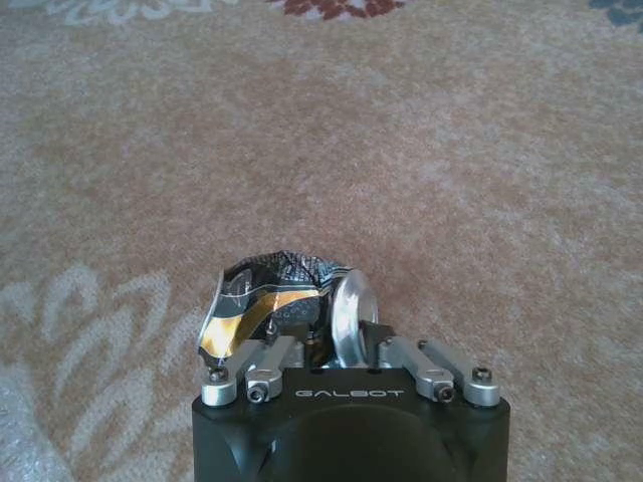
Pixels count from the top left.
Operator: Guess how far the crushed dark can located at column 266, row 291 is from the lens.
Robot: approx. 208 mm
Operator: Guess how far pixel column 334, row 99 is from the lens.
Robot: approx. 366 mm
Operator: Guess how far pixel column 429, row 244 is from the lens.
Robot: approx. 276 mm
